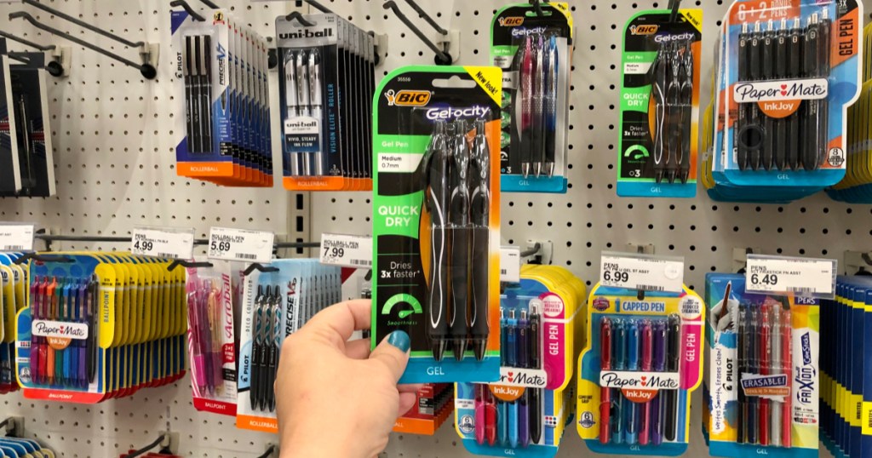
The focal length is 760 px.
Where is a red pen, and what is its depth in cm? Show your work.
Position in the image: (765, 371)
Opposite edges: (763, 444), (765, 303)
Apparent span = √((765 - 763)² + (444 - 303)²) = 141 px
Actual span ≈ 15.4 cm
Distance from the camera = focal length × actual span / apparent span = 760 × 15.4 / 141 = 83.0 cm
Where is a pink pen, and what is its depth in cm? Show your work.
Position in the image: (646, 368)
Opposite edges: (645, 444), (647, 320)
Apparent span = √((647 - 645)² + (444 - 320)²) = 124 px
Actual span ≈ 13.5 cm
Distance from the camera = focal length × actual span / apparent span = 760 × 13.5 / 124 = 82.7 cm
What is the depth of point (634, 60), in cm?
85.6
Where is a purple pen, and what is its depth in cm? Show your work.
Position in the image: (657, 368)
Opposite edges: (656, 444), (659, 319)
Apparent span = √((659 - 656)² + (444 - 319)²) = 125 px
Actual span ≈ 13.6 cm
Distance from the camera = focal length × actual span / apparent span = 760 × 13.6 / 125 = 82.7 cm
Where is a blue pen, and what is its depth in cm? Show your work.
Position in the image: (632, 366)
Opposite edges: (631, 444), (633, 319)
Apparent span = √((633 - 631)² + (444 - 319)²) = 125 px
Actual span ≈ 13.7 cm
Distance from the camera = focal length × actual span / apparent span = 760 × 13.7 / 125 = 83.3 cm
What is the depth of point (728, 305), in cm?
84.1
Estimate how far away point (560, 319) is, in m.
0.84
